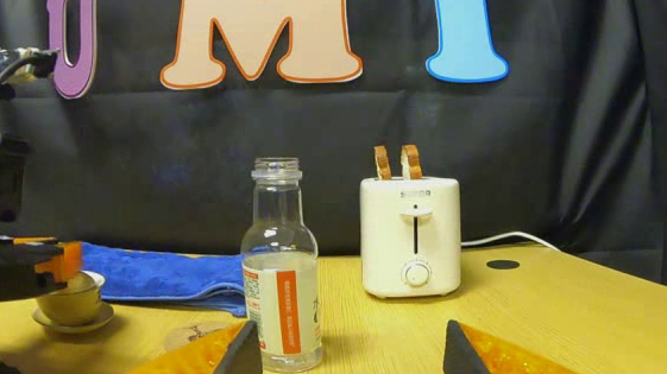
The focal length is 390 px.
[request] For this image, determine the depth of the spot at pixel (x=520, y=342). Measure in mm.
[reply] 343 millimeters
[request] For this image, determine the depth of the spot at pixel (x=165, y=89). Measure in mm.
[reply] 686 millimeters
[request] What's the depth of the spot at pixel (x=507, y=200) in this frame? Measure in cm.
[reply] 73.2 centimeters
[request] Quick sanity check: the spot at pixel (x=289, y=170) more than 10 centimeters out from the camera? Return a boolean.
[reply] true
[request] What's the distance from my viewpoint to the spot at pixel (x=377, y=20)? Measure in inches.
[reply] 26.6 inches
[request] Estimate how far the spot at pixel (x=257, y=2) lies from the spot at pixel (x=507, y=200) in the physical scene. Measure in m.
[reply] 0.686 meters
